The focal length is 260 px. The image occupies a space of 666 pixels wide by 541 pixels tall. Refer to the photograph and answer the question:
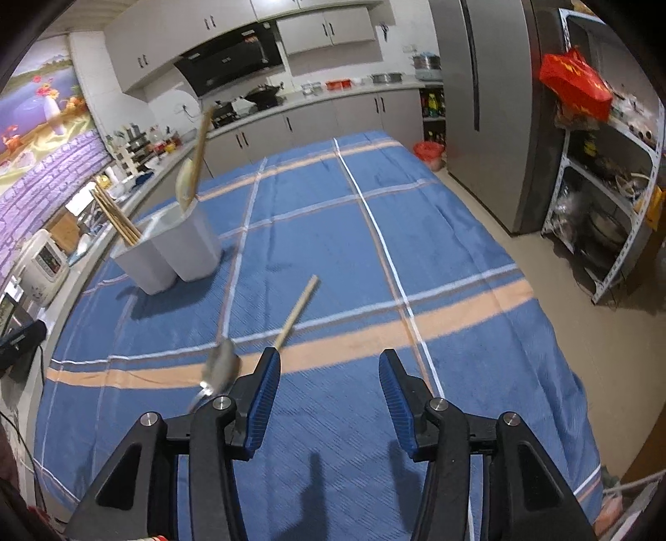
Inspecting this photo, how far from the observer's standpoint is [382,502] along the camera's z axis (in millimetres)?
124

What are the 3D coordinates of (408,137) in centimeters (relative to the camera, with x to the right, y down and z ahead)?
(72.0, -134.5, 192.6)

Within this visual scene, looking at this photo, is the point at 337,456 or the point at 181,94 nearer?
the point at 337,456

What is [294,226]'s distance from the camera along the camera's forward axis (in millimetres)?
346

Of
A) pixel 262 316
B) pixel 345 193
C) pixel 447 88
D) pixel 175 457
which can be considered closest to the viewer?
pixel 175 457

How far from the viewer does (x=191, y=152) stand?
1.634 metres

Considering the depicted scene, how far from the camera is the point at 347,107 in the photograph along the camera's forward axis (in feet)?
5.577

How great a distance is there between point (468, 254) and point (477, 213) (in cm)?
153.5

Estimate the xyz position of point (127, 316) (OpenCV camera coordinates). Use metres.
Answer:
(-0.319, 0.044, 0.313)

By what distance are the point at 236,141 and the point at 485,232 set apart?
214.7 centimetres

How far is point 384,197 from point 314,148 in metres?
0.318

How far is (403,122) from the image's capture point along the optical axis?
71.68 inches

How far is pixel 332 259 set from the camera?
0.286m

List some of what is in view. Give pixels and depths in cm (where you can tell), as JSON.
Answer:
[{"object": "rice cooker", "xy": [44, 266]}, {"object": "loose wooden chopstick", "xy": [296, 312], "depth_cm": 24.6}, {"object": "metal spoon", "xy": [221, 366], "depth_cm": 21.0}, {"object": "floor", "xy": [583, 333]}, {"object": "kitchen counter", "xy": [82, 267]}, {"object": "metal shelf rack", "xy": [604, 208]}]

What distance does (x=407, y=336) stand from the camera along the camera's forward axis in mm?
205

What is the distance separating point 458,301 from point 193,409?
268 millimetres

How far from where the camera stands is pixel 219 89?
5.784ft

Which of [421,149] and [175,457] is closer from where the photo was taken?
[175,457]
